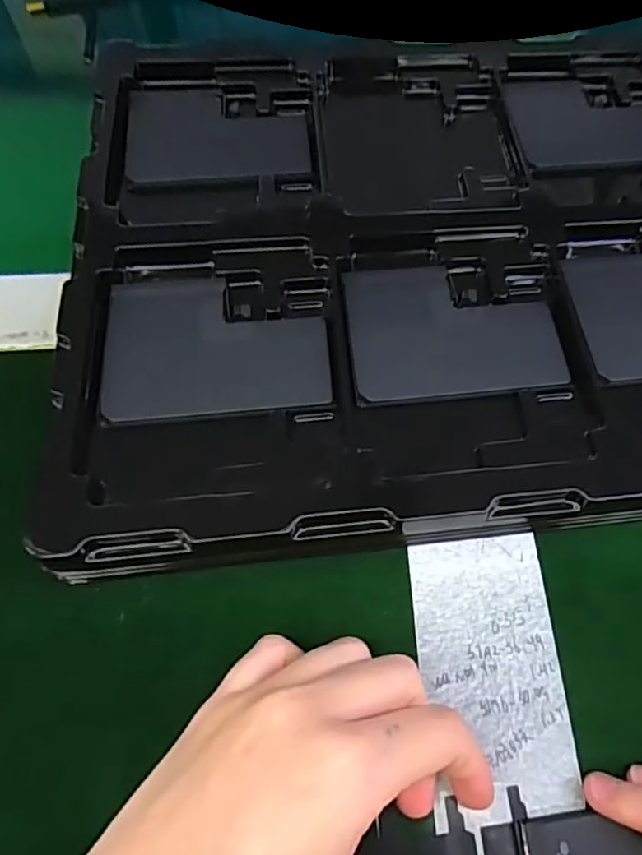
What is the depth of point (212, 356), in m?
0.244
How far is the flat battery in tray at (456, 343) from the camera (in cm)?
25.9
